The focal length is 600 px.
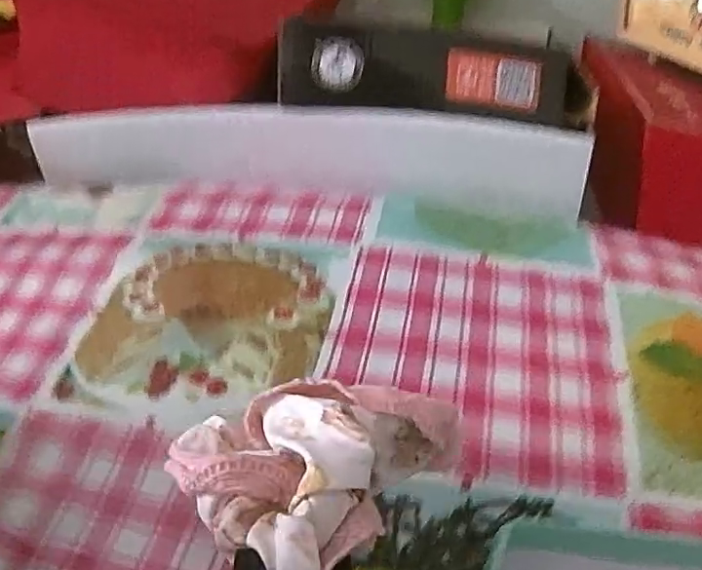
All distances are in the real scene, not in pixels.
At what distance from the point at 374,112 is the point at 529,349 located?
190 millimetres

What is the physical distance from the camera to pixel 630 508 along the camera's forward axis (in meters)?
0.190

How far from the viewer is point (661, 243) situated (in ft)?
1.045

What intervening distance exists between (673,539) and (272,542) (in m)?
0.125

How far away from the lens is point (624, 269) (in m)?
0.296

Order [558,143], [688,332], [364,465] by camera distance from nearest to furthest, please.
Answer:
[364,465], [688,332], [558,143]

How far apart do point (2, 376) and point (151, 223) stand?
0.124 metres

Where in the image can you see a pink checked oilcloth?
[478, 326]

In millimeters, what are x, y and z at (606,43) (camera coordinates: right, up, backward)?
(257, 252, -531)

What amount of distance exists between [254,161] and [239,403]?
21.2 cm

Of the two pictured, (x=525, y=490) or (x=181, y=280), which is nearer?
(x=525, y=490)

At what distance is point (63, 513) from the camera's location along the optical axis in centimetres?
19.3

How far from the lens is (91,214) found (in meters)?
0.347

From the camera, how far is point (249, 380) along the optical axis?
24.2cm

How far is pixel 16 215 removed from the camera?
35.7 centimetres

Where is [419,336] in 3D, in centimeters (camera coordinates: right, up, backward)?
(3.0, -2.2, -26.0)

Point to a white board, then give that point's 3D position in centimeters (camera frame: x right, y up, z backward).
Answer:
(312, 151), at (-2.3, 8.8, -38.5)

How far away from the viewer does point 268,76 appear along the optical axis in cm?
39.4

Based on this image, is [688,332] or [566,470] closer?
[566,470]
